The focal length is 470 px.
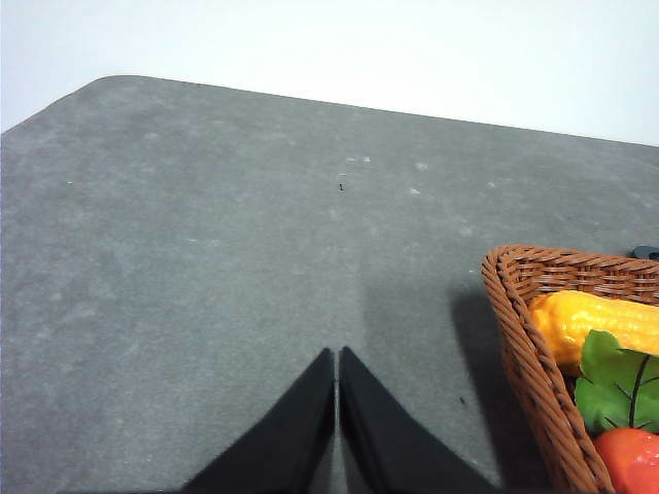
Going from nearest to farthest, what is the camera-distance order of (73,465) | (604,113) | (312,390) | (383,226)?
(312,390)
(73,465)
(383,226)
(604,113)

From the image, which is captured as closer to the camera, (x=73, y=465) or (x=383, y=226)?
(x=73, y=465)

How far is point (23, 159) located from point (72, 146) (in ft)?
0.16

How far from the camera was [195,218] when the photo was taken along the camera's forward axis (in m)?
0.39

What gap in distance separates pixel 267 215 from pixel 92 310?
0.17 m

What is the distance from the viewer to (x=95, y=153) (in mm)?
466

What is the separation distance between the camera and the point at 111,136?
0.51 meters

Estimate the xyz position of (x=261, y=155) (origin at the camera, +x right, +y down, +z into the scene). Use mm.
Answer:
(-91, -101, 520)

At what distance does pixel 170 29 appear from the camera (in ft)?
2.18

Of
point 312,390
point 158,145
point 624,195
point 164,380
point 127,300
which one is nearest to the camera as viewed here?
point 312,390

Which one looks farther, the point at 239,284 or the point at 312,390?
the point at 239,284

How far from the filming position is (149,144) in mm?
503

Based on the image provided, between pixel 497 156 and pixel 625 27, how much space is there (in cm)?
28.0

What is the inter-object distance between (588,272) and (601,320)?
53 millimetres

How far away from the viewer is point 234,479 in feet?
0.23

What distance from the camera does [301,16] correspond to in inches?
25.92

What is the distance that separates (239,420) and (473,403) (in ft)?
0.43

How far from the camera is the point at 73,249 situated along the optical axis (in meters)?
0.34

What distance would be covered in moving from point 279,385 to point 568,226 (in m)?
0.35

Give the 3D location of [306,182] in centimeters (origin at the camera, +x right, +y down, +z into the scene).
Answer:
(-3.7, -6.6, 48.1)

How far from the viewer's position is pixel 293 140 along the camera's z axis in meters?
0.57

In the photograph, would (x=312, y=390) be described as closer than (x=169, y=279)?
Yes

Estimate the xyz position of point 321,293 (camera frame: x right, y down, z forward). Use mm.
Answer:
(-15, 34, 335)
